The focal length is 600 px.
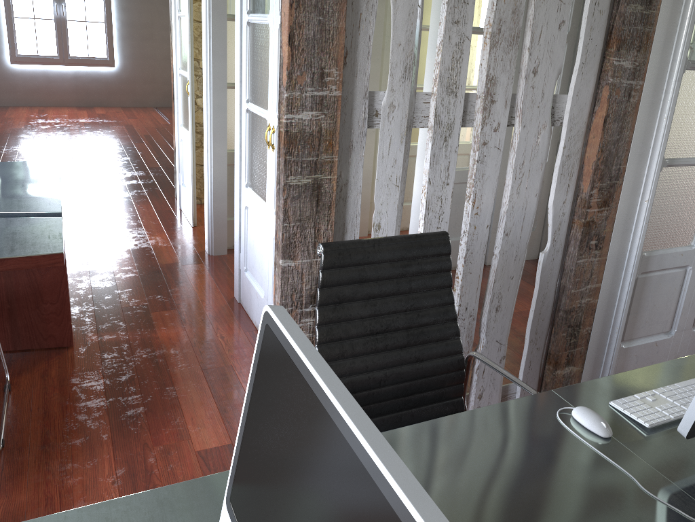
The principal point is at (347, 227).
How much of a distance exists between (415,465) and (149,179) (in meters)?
5.41

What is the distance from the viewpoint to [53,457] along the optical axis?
2.24 m

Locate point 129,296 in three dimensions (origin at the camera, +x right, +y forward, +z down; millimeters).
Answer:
(-1288, 3557, 406)

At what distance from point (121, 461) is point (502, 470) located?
5.17 feet

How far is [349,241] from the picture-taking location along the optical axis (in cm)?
166

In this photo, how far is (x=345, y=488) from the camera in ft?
1.93

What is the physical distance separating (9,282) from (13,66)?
851cm

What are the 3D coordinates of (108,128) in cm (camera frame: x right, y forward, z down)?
(-344, 864, -142)

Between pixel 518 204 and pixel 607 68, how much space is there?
1.98 ft

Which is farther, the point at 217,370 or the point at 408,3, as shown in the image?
the point at 217,370

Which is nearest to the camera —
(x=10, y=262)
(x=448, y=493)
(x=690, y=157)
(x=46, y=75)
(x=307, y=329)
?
(x=448, y=493)

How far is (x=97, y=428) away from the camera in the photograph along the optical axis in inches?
94.8

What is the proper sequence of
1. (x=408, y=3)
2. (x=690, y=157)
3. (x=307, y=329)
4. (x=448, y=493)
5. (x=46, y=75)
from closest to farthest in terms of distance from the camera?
(x=448, y=493), (x=408, y=3), (x=307, y=329), (x=690, y=157), (x=46, y=75)

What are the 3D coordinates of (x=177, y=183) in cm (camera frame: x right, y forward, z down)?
(-147, 520, -38)

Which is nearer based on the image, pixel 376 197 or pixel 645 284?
pixel 376 197

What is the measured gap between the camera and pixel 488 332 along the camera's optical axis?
2457mm

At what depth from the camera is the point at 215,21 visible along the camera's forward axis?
3.76m

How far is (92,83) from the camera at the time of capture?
10376mm

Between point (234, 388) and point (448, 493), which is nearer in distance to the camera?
point (448, 493)

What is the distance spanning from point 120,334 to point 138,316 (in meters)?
0.21

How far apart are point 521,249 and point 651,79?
822 mm

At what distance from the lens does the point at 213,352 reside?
301 cm

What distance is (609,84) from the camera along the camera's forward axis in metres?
2.26
